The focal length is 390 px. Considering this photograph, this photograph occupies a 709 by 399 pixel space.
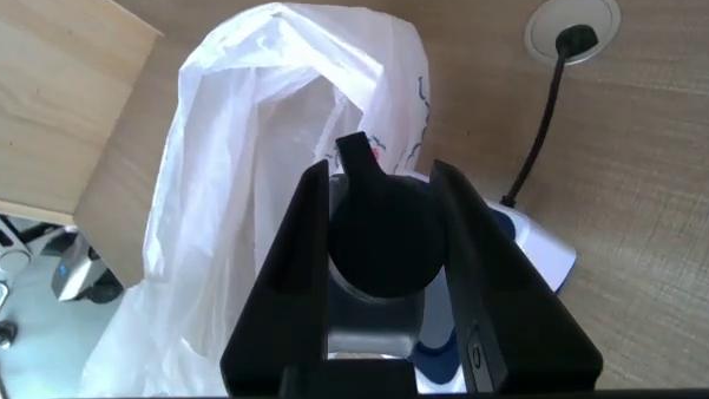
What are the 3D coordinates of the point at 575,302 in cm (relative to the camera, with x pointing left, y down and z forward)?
(-12.6, 5.9, 22.1)

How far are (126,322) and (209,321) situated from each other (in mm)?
66

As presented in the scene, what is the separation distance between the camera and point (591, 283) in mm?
219

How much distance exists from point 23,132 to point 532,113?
0.63 metres

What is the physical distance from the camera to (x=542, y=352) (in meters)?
0.07

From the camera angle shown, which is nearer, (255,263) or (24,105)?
(255,263)

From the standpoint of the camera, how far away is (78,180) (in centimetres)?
58.6

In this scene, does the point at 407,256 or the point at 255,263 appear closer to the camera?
the point at 407,256

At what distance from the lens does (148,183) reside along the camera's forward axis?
0.49 m

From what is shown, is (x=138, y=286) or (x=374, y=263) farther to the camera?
(x=138, y=286)

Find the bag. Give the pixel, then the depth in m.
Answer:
(270, 138), 0.360 m

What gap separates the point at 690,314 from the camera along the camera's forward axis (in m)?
0.19

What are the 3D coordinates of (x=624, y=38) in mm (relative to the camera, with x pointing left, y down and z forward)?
(-168, -100, 240)

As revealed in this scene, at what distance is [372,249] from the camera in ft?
0.33

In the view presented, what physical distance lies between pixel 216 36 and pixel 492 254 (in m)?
0.26

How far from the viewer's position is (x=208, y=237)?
34.7 cm

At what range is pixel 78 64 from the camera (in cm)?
53.1

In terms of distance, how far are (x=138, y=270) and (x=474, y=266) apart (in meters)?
0.46
